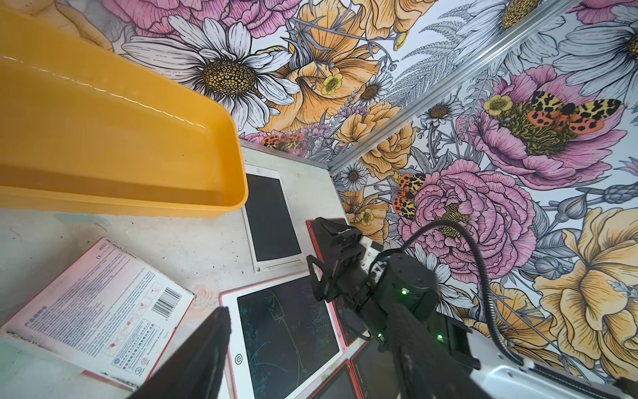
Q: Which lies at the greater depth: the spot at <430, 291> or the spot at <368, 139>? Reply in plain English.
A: For the spot at <430, 291> versus the spot at <368, 139>, the deeper object is the spot at <368, 139>.
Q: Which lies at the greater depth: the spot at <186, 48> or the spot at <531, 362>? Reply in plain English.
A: In terms of distance to the camera, between the spot at <186, 48> and the spot at <531, 362> the larger belongs to the spot at <186, 48>.
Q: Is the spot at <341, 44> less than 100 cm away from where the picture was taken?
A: Yes.
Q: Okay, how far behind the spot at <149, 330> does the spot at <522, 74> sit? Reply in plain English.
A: Behind the spot at <149, 330>, at a greater camera distance, sits the spot at <522, 74>, by 37.1 cm.
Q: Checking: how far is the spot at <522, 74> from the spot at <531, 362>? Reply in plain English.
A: A string stretched from the spot at <522, 74> to the spot at <531, 362> would measure 69.6 cm.
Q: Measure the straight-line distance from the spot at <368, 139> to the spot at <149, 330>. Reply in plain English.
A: The actual distance between the spot at <368, 139> and the spot at <149, 330> is close to 81.6 cm.
